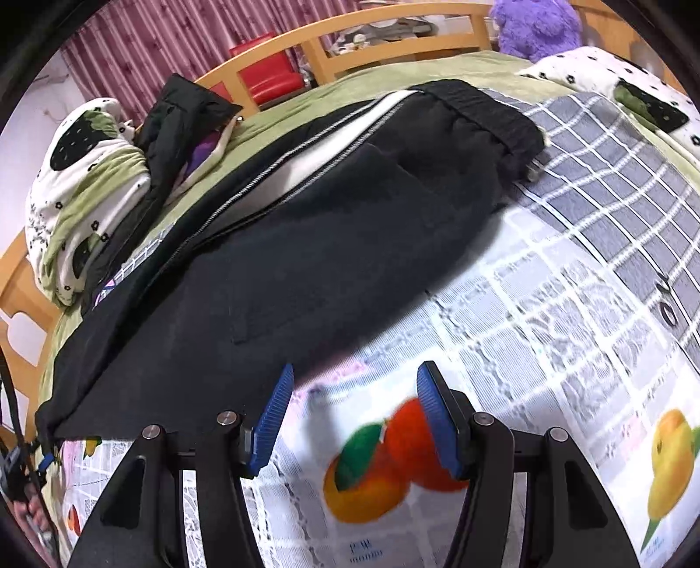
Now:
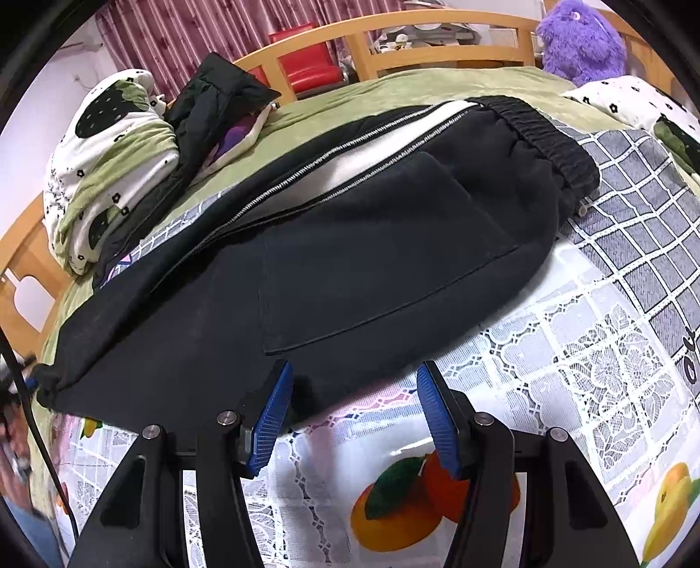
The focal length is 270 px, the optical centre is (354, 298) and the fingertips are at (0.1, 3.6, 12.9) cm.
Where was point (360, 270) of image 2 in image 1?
[313, 258]
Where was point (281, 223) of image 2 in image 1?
[245, 229]
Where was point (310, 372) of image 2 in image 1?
[273, 355]
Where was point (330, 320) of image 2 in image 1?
[286, 305]
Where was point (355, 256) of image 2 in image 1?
[309, 247]
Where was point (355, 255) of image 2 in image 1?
[309, 246]
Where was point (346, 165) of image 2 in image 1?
[300, 167]
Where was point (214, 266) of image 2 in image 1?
[188, 275]
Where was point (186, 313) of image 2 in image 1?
[165, 322]
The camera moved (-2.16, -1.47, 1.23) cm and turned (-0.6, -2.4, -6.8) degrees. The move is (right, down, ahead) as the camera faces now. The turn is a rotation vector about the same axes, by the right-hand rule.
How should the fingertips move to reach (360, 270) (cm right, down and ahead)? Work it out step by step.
Same point in image 1: (313, 258)
Lens distortion: small
Without the rotation = (313, 258) rotated by (0.6, 2.4, 6.8) degrees = (330, 251)
Shift in x = 330 − 360 = -30 px
Pixels from centre = 330 − 354 = -24 px
Depth = (focal length × move right − pixels from centre × move ahead) / shift = (270 × (-2.16) − (-24) × 1.23) / (-30) = (-583.2 − (-29.52)) / (-30) = -553.68 / (-30) = 18.5 cm
Right of the camera = (x − centre x) × depth / focal length = (360 − 354) × 18.5 / 270 = 0.4 cm
Down from the camera = (y − centre y) × depth / focal length = (270 − 298) × 18.5 / 270 = -1.9 cm
Offset = (right, down, depth) − fingertips = (0.4, -1.9, 18.5) − (0.1, 3.6, 12.9) = (0.3, -5.5, 5.6) cm
Between the fingers? no
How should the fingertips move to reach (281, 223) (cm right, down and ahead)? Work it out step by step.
Same point in image 1: (245, 229)
Lens distortion: too large to triangulate
Depth ≈ 24.3 cm
Right of the camera ≈ -7.0 cm
Down from the camera ≈ -7.1 cm
Offset = (right, down, depth) − fingertips = (-7.0, -7.1, 24.3) − (0.1, 3.6, 12.9) = (-7.1, -10.7, 11.4) cm
Between the fingers? no
